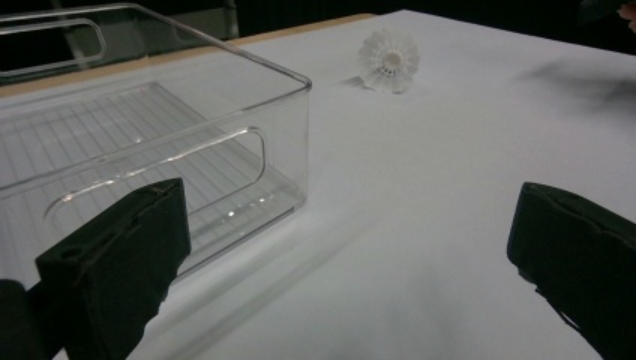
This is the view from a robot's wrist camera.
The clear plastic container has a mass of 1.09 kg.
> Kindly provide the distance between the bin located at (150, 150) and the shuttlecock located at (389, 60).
28.0 cm
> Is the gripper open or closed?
The gripper is open.
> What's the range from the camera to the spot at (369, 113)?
29.6 cm
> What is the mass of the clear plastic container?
Its mass is 1.09 kg.
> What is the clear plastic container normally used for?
It is normally used for storing and organising things.
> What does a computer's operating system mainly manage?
Hardware and running programs
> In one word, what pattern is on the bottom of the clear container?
Stripes
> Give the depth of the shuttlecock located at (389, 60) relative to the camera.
33.4 cm
